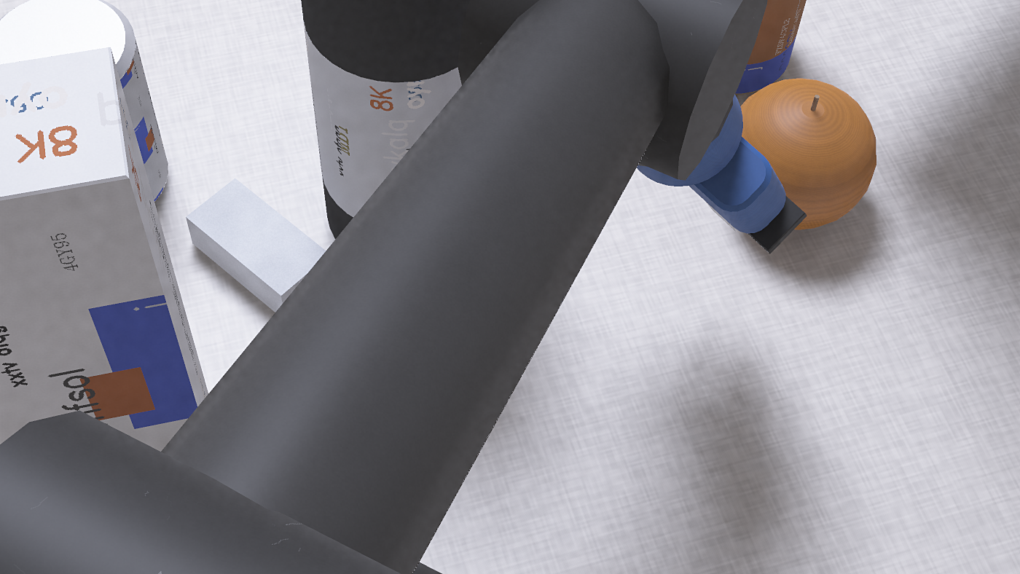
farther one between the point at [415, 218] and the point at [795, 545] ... point at [795, 545]
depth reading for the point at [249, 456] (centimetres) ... 29
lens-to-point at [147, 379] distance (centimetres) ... 54
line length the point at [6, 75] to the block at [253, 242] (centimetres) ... 31
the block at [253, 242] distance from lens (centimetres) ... 78
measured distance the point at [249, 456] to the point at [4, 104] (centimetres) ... 22
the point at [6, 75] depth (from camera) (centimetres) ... 47
